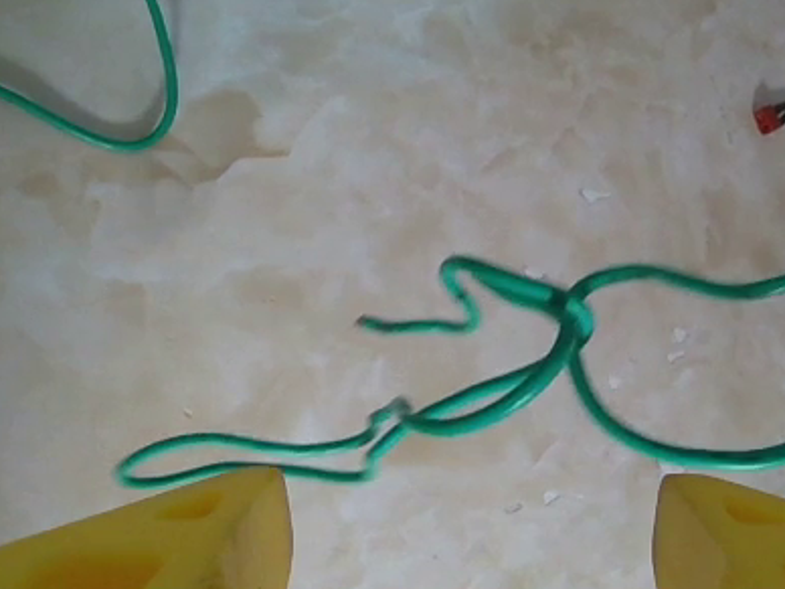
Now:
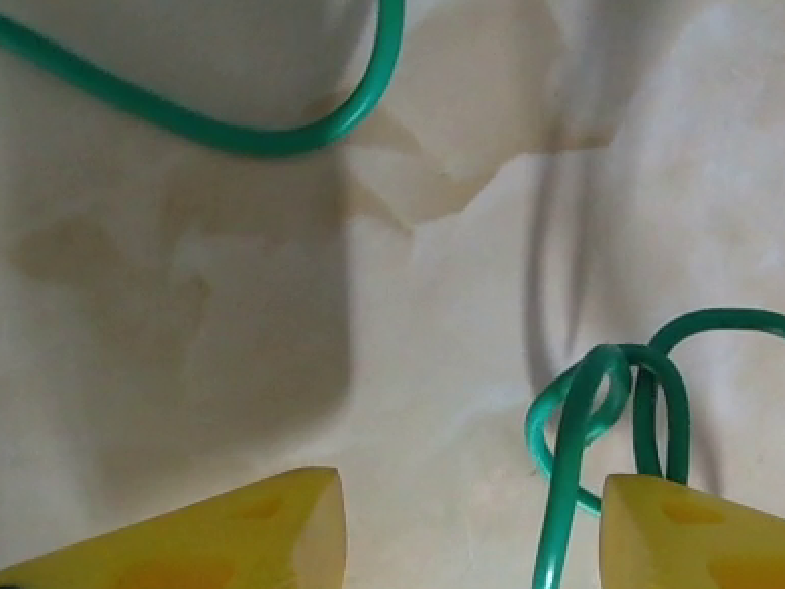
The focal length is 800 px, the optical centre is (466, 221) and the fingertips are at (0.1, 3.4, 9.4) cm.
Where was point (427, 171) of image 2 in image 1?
[198, 162]
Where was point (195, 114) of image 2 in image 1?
[91, 133]
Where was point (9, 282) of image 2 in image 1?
[16, 196]
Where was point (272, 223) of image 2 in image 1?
[127, 179]
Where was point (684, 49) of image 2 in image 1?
[323, 115]
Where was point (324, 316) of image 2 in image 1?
[153, 219]
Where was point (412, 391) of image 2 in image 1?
[196, 256]
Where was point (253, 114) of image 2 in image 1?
[116, 134]
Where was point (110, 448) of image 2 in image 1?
[60, 266]
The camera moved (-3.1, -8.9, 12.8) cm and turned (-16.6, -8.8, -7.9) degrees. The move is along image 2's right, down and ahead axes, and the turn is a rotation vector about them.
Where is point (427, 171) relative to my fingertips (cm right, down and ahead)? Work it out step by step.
In image 1: (198, 162)
Lens distortion: small
Corrected for the turn = (198, 162) rotated by (16.6, 8.8, 7.9) degrees = (343, -106)
Disparity in y = -106 - 171 = -277 px
Pixels from centre = -106 - 221 = -327 px
Depth = (focal length * move down - pixels from centre * move ahead) / disparity = (800 * (-8.9) - (-327) * 12.8) / (-277) = (-7120 - (-4185.6)) / (-277) = -2934.4 / (-277) = 10.6 cm
Right of the camera = (x - centre x) * depth / focal length = (427 - 466) * 10.6 / 800 = -0.5 cm
Down from the camera = (y - centre y) * depth / focal length = (171 - 221) * 10.6 / 800 = -0.7 cm
Offset = (right, down, depth) - fingertips = (-0.5, -0.7, 10.6) - (0.1, 3.4, 9.4) = (-0.6, -4.1, 1.2) cm
Between the fingers? no
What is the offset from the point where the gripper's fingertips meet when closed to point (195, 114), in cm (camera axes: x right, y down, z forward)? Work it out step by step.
In image 1: (91, 133)
Lens distortion: small
Corrected for the turn = (91, 133) rotated by (16.6, 8.8, 7.9) degrees = (239, -149)
Disparity in y = -149 - 114 = -263 px
Pixels from centre = -149 - 221 = -370 px
Depth = (focal length * move down - pixels from centre * move ahead) / disparity = (800 * (-8.9) - (-370) * 12.8) / (-263) = (-7120 - (-4736)) / (-263) = -2384 / (-263) = 9.1 cm
Right of the camera = (x - centre x) * depth / focal length = (195 - 466) * 9.1 / 800 = -3.1 cm
Down from the camera = (y - centre y) * depth / focal length = (114 - 221) * 9.1 / 800 = -1.2 cm
Offset = (right, down, depth) - fingertips = (-3.1, -1.2, 9.1) - (0.1, 3.4, 9.4) = (-3.2, -4.6, -0.3) cm
Between the fingers? no
